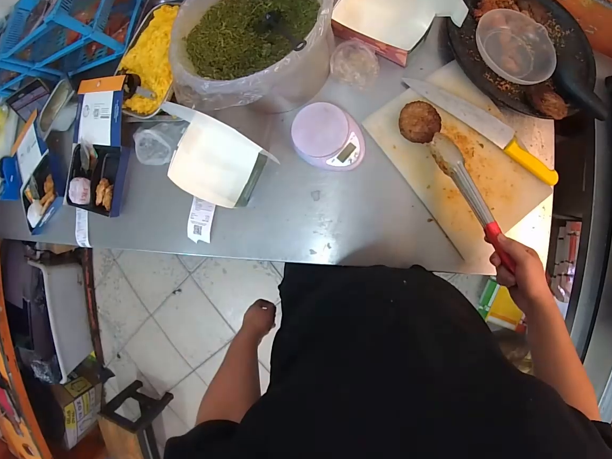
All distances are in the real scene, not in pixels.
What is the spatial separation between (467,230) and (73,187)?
3.179 feet

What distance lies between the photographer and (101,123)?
68.0 centimetres

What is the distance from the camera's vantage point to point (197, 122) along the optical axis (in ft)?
2.063

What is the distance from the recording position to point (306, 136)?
61.1 centimetres

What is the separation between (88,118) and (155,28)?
27.8 centimetres

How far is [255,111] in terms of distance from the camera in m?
0.684

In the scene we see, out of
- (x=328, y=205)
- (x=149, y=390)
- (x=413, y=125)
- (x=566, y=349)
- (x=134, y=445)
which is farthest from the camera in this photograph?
(x=149, y=390)

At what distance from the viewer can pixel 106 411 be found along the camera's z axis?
4.635 ft

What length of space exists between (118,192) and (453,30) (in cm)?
83.4

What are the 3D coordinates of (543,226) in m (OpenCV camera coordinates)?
(0.492, -0.016, 0.555)

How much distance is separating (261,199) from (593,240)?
76.2 centimetres

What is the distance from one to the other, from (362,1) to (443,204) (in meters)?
0.465

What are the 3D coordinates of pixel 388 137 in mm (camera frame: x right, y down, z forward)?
(153, -181, 600)

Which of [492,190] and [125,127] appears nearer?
[492,190]

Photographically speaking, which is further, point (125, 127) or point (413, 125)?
point (125, 127)

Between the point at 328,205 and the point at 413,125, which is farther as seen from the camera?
the point at 328,205

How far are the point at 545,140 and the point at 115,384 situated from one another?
2747 millimetres

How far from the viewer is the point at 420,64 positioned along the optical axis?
1.971ft

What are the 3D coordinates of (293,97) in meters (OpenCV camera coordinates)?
(-0.032, -0.260, 0.611)

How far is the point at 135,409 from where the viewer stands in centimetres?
175.7

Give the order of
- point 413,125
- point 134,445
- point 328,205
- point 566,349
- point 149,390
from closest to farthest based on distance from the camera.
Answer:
1. point 566,349
2. point 413,125
3. point 328,205
4. point 134,445
5. point 149,390

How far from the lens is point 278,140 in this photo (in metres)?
0.661

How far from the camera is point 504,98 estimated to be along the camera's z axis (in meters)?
0.507
